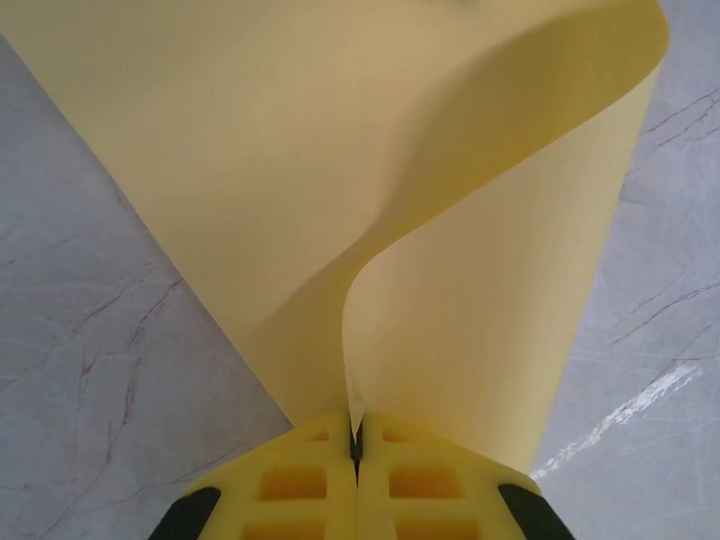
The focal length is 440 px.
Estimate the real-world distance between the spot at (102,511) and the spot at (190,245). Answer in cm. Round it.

6 cm

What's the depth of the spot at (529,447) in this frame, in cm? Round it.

11 cm

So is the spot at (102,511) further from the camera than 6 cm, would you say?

yes

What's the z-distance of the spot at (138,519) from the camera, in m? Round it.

0.09 m

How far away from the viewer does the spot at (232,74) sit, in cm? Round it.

8 cm

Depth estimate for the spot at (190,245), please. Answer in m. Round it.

0.08 m

